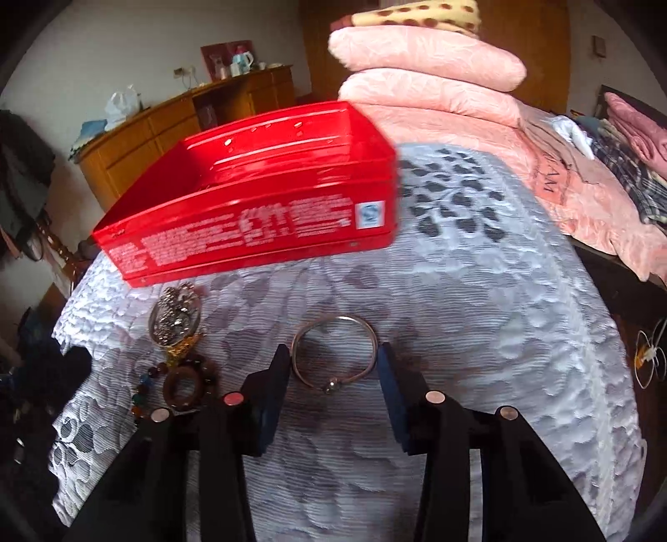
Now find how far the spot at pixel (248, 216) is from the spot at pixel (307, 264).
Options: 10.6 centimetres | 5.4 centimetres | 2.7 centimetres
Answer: 5.4 centimetres
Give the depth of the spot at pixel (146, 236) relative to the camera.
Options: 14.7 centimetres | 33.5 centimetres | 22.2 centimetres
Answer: 14.7 centimetres
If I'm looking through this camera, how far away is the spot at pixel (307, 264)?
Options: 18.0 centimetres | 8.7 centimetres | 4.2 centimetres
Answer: 18.0 centimetres
